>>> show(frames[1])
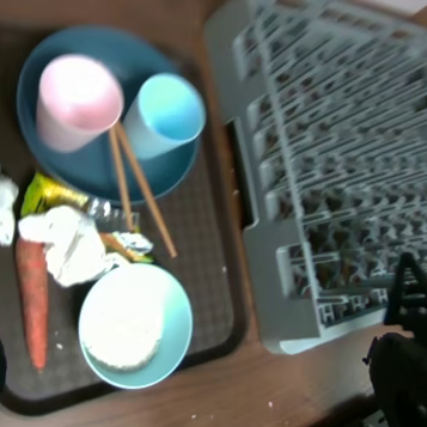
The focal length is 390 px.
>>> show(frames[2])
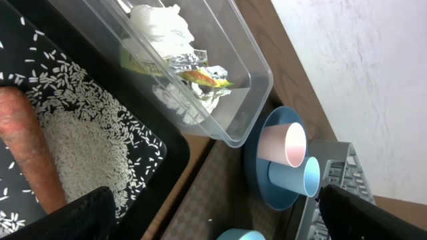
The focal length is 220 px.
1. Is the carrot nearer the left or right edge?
left
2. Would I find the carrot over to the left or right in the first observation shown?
left
